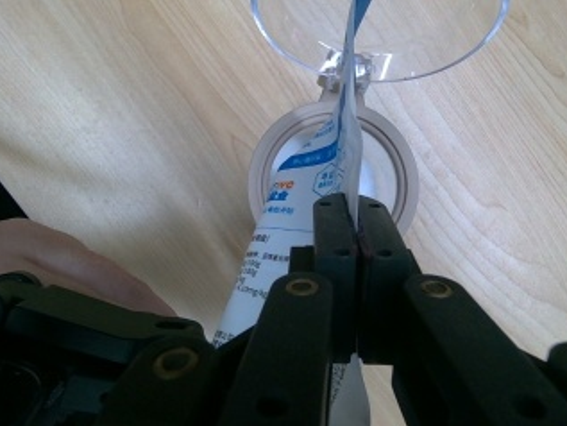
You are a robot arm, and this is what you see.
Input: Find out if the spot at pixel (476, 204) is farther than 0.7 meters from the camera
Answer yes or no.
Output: No
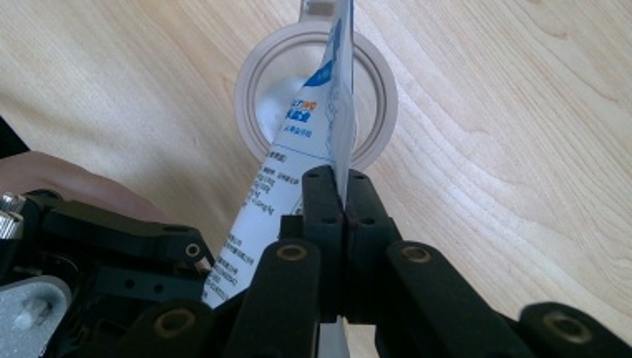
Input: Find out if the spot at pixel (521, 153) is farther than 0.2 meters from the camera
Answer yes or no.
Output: Yes
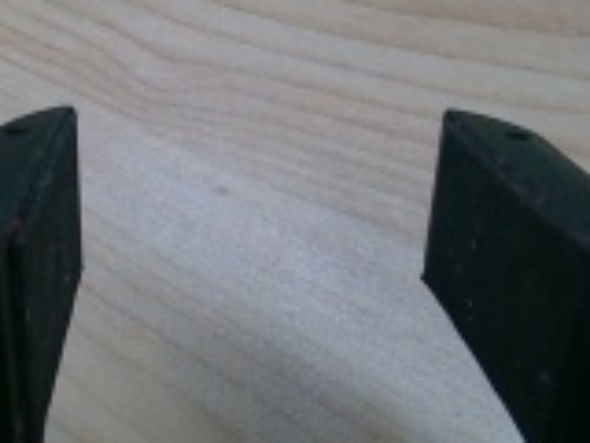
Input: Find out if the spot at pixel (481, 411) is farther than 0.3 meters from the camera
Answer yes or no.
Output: No
